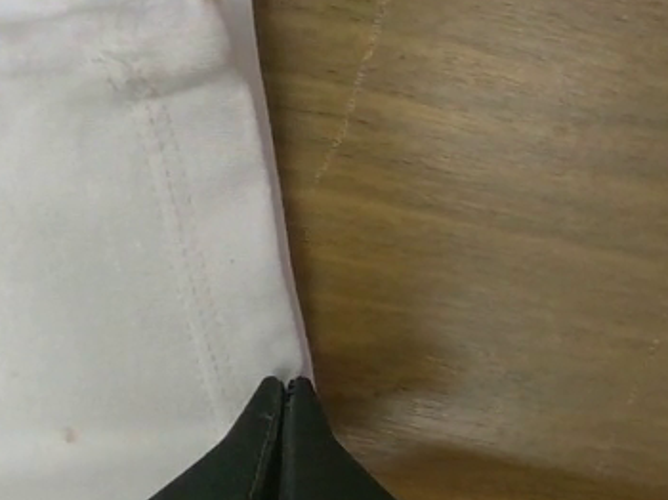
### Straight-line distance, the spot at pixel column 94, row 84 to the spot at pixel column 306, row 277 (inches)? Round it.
~2 inches

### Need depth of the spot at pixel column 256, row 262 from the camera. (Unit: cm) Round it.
It's roughly 14 centimeters from the lens.

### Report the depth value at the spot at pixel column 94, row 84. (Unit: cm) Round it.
It's 13 centimeters away.

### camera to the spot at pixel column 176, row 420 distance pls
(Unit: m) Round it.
It's about 0.15 meters away.

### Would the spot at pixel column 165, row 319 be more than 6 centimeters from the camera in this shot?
yes

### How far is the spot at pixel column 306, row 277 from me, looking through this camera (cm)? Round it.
Around 15 centimeters.

